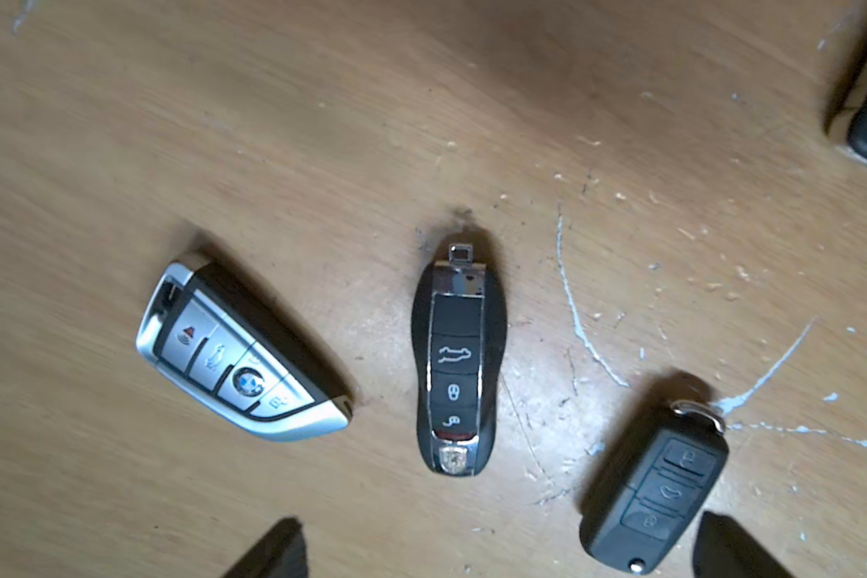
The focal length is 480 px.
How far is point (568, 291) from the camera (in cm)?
16.9
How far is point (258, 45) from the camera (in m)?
0.15
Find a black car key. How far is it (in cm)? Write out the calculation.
Position in the image: (665, 466)
Edge pixels: (605, 563), (704, 405)
Apparent size = √((704 - 605)² + (563 - 405)²) = 186 px
Actual size ≈ 6.9 cm
Distance from the camera = focal length · actual size / apparent size = 480 · 6.9 / 186 = 17.8 cm
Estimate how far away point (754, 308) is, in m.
0.17
